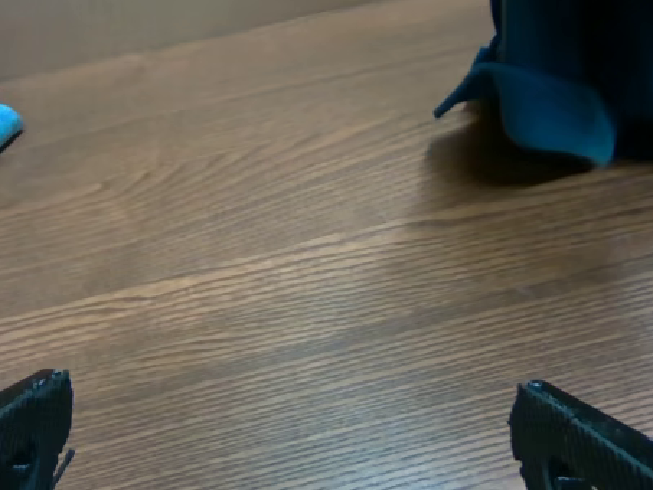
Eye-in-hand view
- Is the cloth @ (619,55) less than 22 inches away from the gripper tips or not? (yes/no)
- yes
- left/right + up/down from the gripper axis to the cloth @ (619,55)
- right 8.1 inches, then up 1.7 inches
